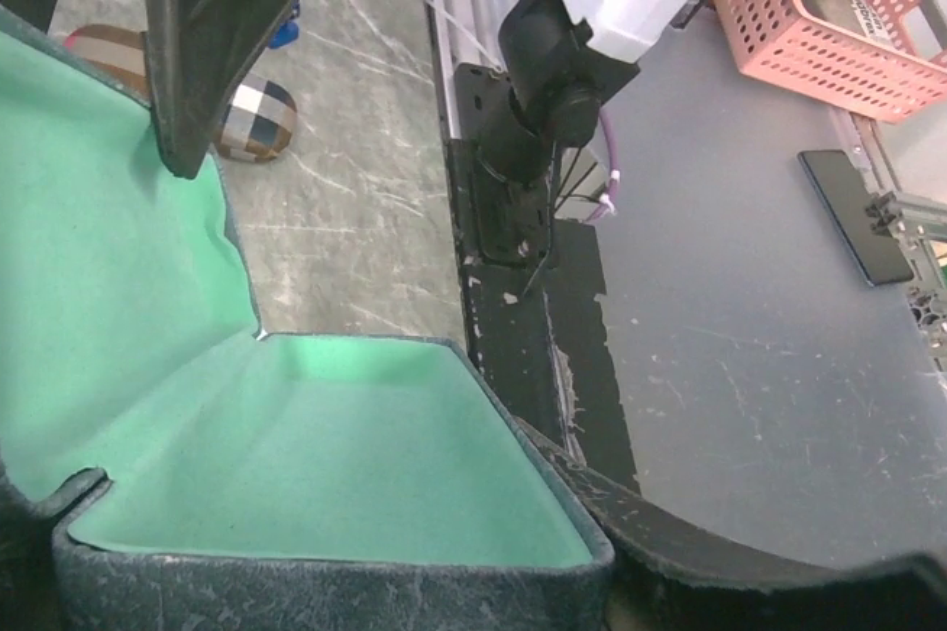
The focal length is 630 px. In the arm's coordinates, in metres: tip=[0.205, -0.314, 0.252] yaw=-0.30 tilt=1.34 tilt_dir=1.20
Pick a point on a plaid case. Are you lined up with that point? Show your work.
Plaid case: at (254, 136)
Spot straight below the gripper: (247, 550)
Offset right in the image ≈ -0.027 m
Offset up in the image ≈ 0.266 m
Image right, in the arm's axes = (cos(yaw), sin(yaw)) = (cos(-0.30), sin(-0.30)) = (0.955, -0.296)
Image up, in the arm's axes = (-sin(yaw), cos(yaw)) = (0.296, 0.955)
Move = offset right * image right + offset up * image up = -0.027 * (0.955, -0.296) + 0.266 * (0.296, 0.955) = (0.053, 0.262) m
Goal = tip + move = (0.205, -0.314) + (0.053, 0.262) = (0.258, -0.052) m
Length of the move = sqrt(0.053^2 + 0.262^2) = 0.267 m
Lined up (within 0.02 m)? 0.267 >= 0.02, so no
